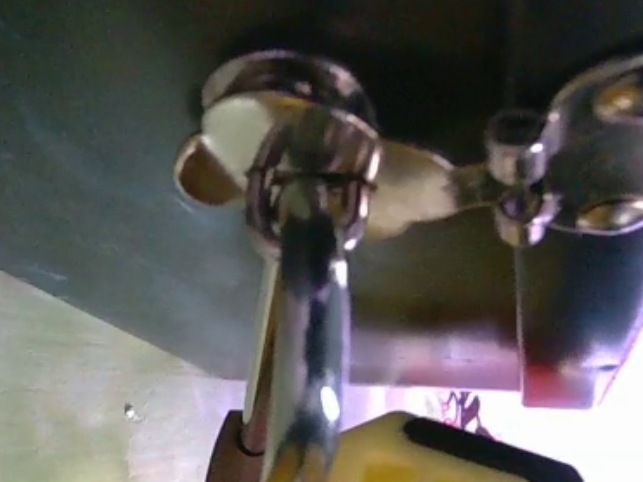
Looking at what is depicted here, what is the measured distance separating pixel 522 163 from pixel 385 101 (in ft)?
0.040

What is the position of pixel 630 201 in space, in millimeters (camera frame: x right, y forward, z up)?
(25, 60, 3)

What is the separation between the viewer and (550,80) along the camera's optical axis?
0.052 m

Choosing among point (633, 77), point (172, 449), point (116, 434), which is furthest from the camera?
point (172, 449)

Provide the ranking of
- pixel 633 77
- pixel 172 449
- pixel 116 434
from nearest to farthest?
1. pixel 633 77
2. pixel 116 434
3. pixel 172 449

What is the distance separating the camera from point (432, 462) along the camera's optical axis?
0.425ft

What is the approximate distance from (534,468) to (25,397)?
3.72 inches

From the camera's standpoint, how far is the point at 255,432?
84 millimetres

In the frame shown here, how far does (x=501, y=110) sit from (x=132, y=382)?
97 millimetres

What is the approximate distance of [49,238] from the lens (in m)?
0.081

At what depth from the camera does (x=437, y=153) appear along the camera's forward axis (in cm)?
5.9

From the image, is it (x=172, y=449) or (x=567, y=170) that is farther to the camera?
(x=172, y=449)

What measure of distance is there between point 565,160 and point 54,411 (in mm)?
86

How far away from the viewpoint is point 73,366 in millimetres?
111

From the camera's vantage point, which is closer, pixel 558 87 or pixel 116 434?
pixel 558 87

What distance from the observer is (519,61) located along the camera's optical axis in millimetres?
50

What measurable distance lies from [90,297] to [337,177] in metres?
0.055

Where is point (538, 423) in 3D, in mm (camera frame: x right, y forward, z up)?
(200, 650, -171)

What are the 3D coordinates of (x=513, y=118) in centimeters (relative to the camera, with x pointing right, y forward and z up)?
(1.4, 5.4, 0.9)

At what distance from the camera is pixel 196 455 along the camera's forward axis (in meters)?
0.153

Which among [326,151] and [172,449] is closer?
[326,151]

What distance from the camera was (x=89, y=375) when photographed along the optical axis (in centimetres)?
11.4
